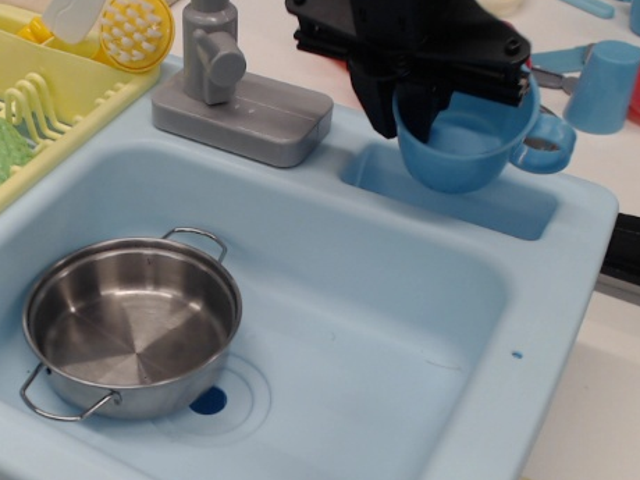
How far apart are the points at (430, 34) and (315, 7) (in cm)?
5.3
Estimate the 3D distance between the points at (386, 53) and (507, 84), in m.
0.048
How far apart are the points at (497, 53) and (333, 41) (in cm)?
7.6
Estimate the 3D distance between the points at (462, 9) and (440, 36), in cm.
1.5
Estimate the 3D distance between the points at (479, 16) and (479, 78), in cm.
2.4
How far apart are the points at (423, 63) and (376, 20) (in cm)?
3.5
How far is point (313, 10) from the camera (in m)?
0.351
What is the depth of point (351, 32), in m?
0.341
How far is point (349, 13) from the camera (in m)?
0.345
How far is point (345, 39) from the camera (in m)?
0.363
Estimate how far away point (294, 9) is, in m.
0.355
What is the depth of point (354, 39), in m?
0.342
